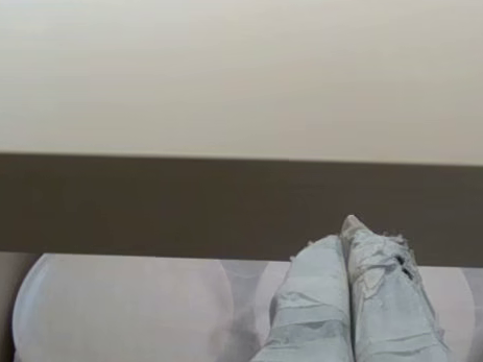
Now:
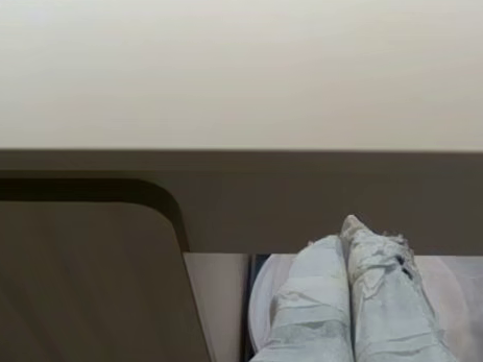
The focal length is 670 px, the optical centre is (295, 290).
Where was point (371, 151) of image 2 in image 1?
out of view
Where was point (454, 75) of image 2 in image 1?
out of view
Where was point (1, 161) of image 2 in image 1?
out of view
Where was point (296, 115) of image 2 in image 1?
out of view
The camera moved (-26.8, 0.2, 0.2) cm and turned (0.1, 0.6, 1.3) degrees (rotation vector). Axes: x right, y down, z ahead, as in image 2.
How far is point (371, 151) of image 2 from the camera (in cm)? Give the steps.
In image 1: out of view, so can't triangulate
Depth by eye ≈ 30.8 cm
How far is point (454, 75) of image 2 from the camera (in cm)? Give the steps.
In image 1: out of view, so can't triangulate
Depth by eye ≈ 33.3 cm
